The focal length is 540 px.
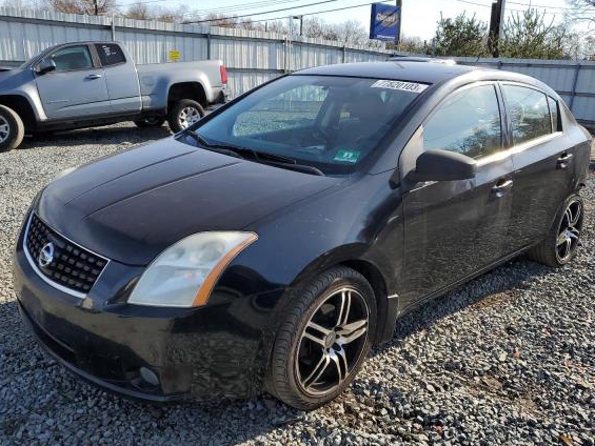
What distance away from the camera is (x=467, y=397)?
277cm

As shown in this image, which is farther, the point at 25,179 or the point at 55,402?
the point at 25,179

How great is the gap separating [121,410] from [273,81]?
256 cm

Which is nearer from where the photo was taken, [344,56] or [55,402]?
[55,402]

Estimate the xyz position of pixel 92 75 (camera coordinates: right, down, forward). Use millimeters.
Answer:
(-3704, -2671, 9890)

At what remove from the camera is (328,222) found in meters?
2.46

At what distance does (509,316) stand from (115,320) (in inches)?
106

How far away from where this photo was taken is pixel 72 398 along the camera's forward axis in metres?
2.64

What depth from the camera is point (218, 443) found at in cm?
239

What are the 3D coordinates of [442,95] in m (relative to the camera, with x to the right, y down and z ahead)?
(0.85, -0.75, 3.17)

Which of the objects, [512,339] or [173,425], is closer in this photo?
[173,425]

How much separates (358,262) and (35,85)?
8.56 m

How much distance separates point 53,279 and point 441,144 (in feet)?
7.01

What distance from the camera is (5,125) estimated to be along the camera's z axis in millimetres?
9087

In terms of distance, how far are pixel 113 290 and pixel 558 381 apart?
2369 mm

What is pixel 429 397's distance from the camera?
2757 mm

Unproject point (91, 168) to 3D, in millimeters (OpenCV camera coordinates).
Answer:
(-1164, -306, 3091)

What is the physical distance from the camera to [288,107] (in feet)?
12.2

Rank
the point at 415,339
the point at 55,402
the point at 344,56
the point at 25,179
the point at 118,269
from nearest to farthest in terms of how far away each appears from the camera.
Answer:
1. the point at 118,269
2. the point at 55,402
3. the point at 415,339
4. the point at 25,179
5. the point at 344,56

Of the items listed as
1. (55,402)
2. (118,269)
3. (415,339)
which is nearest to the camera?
(118,269)

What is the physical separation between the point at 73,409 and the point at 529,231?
126 inches

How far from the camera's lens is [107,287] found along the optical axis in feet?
7.13

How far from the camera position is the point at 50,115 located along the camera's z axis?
31.2 ft
